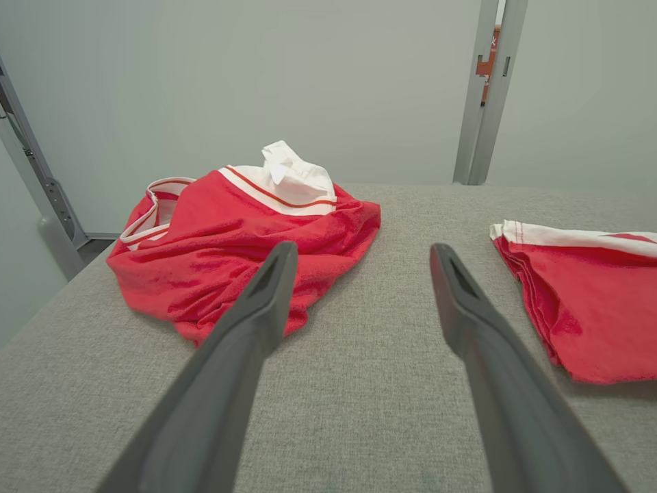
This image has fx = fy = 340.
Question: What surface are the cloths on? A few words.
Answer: A grey, fabric-like surface

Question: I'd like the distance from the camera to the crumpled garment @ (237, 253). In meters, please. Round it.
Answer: 0.25

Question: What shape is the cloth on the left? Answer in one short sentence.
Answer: It is an irregular, crumpled heap.

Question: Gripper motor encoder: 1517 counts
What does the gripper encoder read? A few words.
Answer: 1517 counts

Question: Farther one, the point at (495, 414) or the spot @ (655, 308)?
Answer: spot @ (655, 308)

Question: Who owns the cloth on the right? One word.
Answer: Unknown

